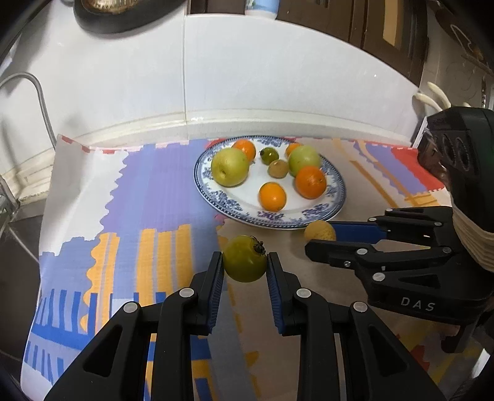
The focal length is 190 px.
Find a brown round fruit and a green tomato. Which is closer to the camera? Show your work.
Brown round fruit: pixel (278, 167), depth ≈ 25.2 cm
Green tomato: pixel (244, 255), depth ≈ 10.6 cm
Comparison: 10.6 < 25.2
Closer: green tomato
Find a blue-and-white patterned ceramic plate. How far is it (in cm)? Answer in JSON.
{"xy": [237, 202], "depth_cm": 21.6}
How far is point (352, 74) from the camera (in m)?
0.28
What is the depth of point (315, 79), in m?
0.29
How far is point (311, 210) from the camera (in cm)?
21.6
